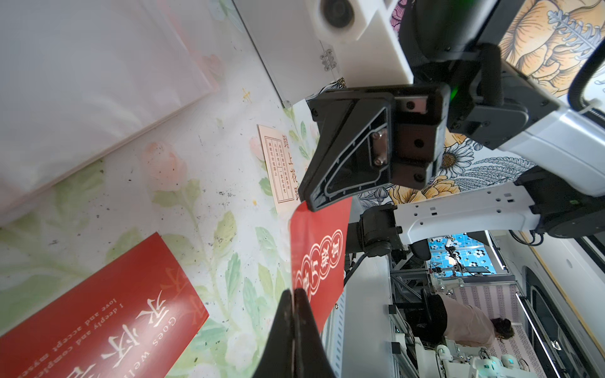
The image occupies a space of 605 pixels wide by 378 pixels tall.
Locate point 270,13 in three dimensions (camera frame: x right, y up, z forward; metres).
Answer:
(-0.046, 0.288, 0.384)

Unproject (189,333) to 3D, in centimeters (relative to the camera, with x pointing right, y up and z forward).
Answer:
(-9.4, -12.4, 18.7)

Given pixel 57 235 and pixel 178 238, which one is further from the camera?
pixel 178 238

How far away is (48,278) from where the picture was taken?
129 millimetres

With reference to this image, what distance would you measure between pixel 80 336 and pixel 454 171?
828 mm

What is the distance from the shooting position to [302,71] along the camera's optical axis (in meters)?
0.413

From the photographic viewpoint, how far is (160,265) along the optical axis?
0.181 m

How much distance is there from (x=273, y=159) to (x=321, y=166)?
0.239 meters

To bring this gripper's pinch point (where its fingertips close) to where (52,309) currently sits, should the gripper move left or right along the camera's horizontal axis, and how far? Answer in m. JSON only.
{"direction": "left", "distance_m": 0.146}

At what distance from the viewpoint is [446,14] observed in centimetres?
16.3

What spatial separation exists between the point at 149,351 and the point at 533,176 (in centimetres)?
49.8

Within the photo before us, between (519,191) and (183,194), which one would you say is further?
(519,191)

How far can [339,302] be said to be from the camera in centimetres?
44.3

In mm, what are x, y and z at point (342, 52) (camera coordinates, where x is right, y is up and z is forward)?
(34, 91, 157)

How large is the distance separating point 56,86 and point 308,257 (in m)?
0.213

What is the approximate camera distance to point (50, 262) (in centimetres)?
13.1

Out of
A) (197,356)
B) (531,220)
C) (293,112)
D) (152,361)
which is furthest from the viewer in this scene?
(293,112)

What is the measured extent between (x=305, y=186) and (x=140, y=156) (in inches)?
6.20

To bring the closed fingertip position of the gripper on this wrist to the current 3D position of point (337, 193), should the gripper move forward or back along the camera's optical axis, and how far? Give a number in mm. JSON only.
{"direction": "forward", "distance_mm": 53}

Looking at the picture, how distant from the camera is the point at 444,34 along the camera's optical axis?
17.0cm

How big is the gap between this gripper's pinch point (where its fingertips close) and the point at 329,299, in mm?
71

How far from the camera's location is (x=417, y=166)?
0.159 meters

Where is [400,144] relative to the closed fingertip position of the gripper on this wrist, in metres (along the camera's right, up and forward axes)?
(0.081, 0.078, 0.068)

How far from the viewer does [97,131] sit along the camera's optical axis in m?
0.168

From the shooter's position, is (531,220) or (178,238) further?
(531,220)

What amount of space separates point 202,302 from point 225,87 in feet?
0.866

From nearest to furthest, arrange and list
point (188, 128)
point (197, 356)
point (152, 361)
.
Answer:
point (152, 361) < point (197, 356) < point (188, 128)
